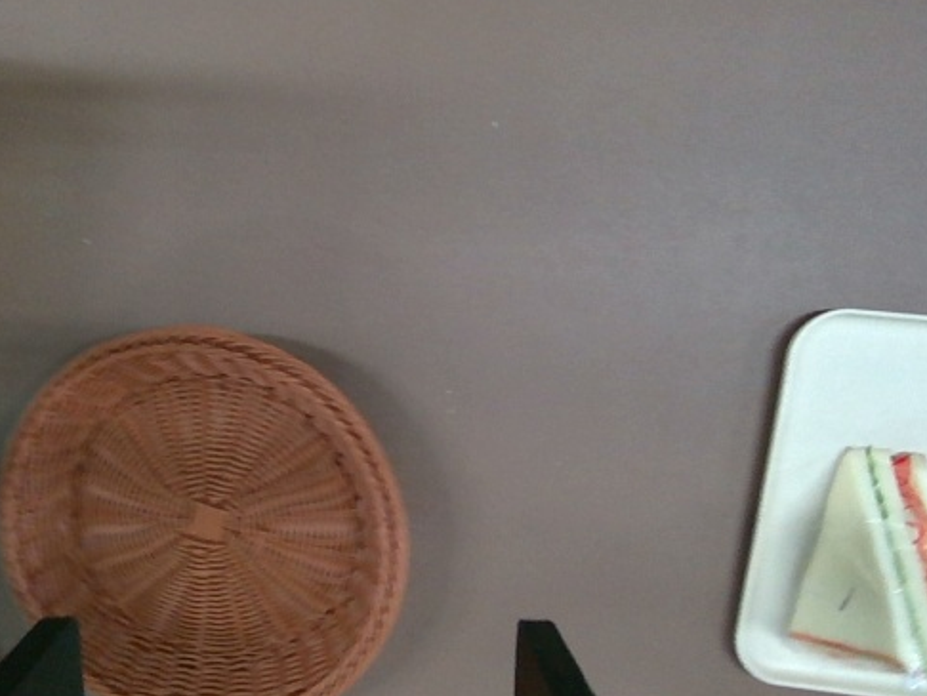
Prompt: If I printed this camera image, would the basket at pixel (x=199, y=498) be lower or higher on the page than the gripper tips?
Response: In the camera image, the basket at pixel (x=199, y=498) appears higher than the gripper tips.

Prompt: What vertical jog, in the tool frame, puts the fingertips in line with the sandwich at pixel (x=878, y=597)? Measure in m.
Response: Go 0.115 metres down.

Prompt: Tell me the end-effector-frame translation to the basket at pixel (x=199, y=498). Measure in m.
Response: You'd move 0.104 metres left, 0.090 metres down and 0.371 metres forward.

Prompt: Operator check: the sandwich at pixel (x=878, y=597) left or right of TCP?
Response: My answer: right.

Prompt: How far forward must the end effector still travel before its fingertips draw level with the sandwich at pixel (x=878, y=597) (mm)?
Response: Around 256 millimetres to go.

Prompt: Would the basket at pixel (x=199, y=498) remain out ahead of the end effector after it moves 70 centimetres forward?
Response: No

